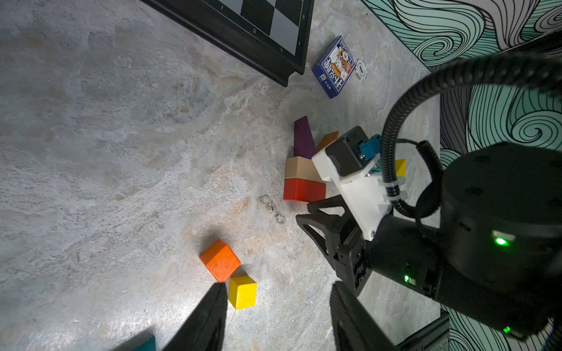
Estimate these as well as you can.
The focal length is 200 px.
**Question:** what is distance of the yellow cube at (x=242, y=292) to the camera
[1] 226 mm
[2] 773 mm
[3] 418 mm
[4] 1429 mm
**Answer:** [1]

**Question:** Need the closer of pixel (x=428, y=121) and pixel (x=229, y=121) to the camera.
[1] pixel (x=428, y=121)
[2] pixel (x=229, y=121)
**Answer:** [2]

**Question:** Depth of pixel (x=354, y=139) from the viewer?
[1] 174 mm
[2] 618 mm
[3] 328 mm
[4] 92 mm
**Answer:** [1]

**Question:** Distance between the yellow cube at (x=242, y=292) and pixel (x=491, y=64) please
[1] 254 mm
[2] 157 mm
[3] 413 mm
**Answer:** [1]

